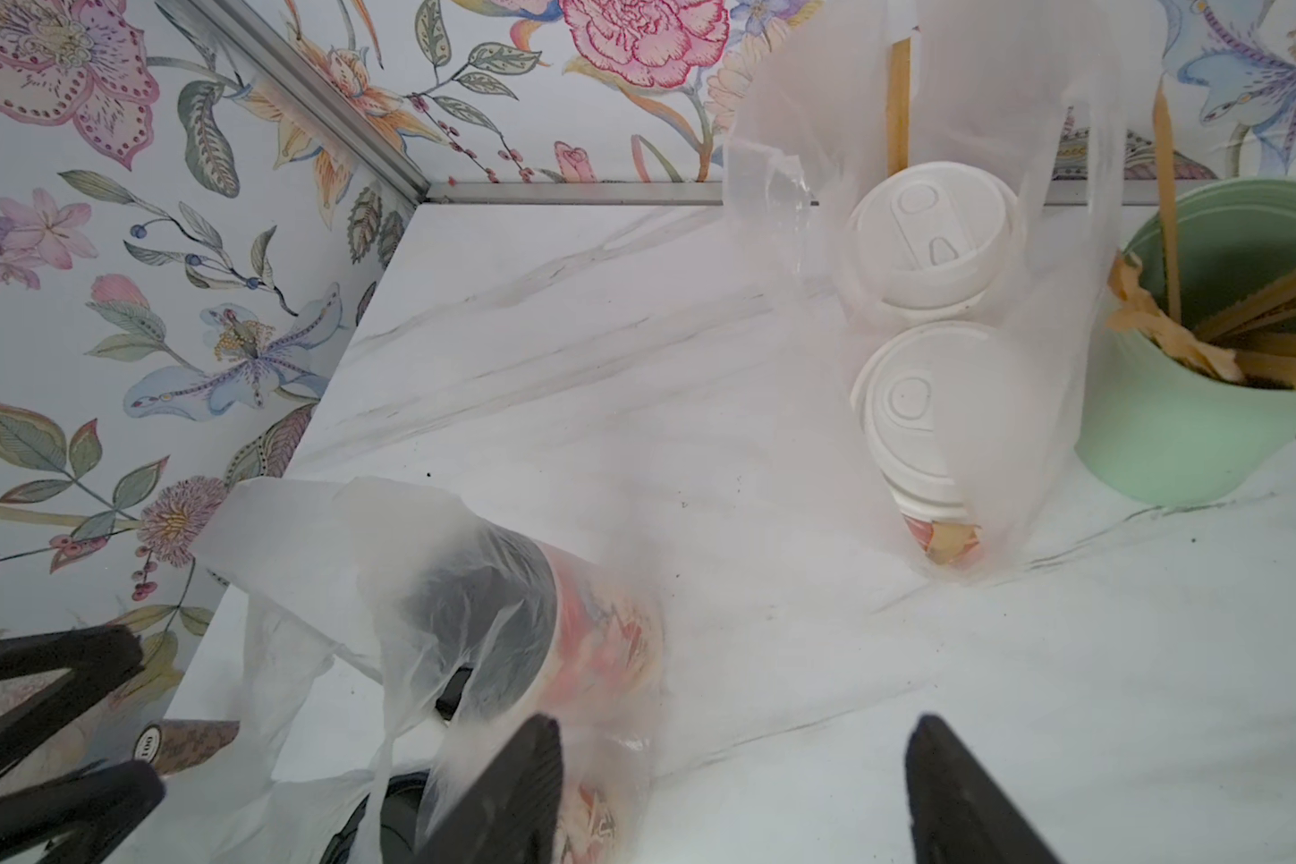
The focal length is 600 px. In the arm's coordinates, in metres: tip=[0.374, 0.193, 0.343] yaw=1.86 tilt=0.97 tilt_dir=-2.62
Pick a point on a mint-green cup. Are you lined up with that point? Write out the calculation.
Mint-green cup: pixel (1181, 432)
Going straight down, the gripper lands at: (903, 742)
Error right in the picture ~ 0.154 m
Error up in the picture ~ 0.125 m
Picture right, in the arm's axes = (cos(yaw), sin(yaw)) = (cos(1.86), sin(1.86)) = (-0.285, 0.958)
Picture up, in the arm's axes = (-sin(yaw), cos(yaw)) = (-0.958, -0.285)
Move = error right * picture right + error up * picture up = 0.154 * (-0.285, 0.958) + 0.125 * (-0.958, -0.285) = (-0.164, 0.112) m
Goal = tip + move = (0.374, 0.193) + (-0.164, 0.112) = (0.210, 0.305) m
Distance to move = sqrt((-0.164)**2 + 0.112**2) = 0.199 m
Lined up (within 0.02 m)? 0.199 >= 0.02, so no
